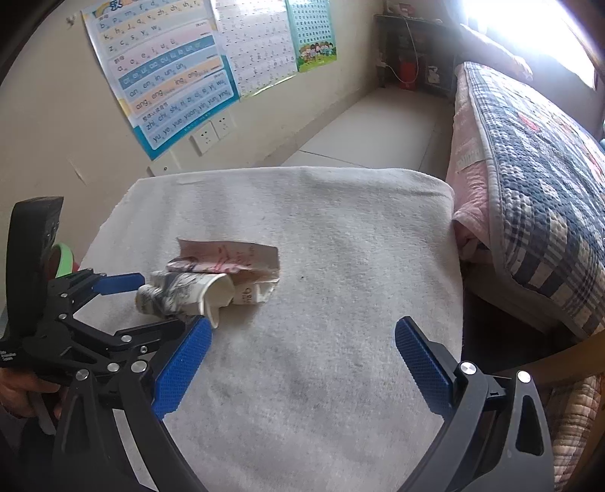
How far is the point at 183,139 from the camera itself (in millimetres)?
590

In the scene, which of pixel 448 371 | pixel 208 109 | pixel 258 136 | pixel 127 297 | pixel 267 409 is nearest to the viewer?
pixel 448 371

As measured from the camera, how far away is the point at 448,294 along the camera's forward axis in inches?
6.66

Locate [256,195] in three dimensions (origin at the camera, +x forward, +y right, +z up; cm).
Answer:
(26.7, -5.7, 7.1)

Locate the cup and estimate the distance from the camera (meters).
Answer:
[189, 291], 0.149 meters

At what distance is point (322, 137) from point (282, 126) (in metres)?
0.289

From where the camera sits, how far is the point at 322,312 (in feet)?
0.595

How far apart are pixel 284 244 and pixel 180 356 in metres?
0.159

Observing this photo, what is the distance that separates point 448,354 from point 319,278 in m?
0.135

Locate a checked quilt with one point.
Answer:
(548,189)

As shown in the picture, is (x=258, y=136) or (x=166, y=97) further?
(x=258, y=136)

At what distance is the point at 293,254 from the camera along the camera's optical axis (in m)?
0.215

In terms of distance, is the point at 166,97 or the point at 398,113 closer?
the point at 166,97

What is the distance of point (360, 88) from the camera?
1337 millimetres

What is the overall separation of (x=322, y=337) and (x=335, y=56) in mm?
1454

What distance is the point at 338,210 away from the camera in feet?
0.767

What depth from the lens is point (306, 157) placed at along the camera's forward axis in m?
1.046

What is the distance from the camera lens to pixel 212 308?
0.165 meters

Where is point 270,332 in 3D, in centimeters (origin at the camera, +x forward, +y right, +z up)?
(17.9, -2.6, -6.2)
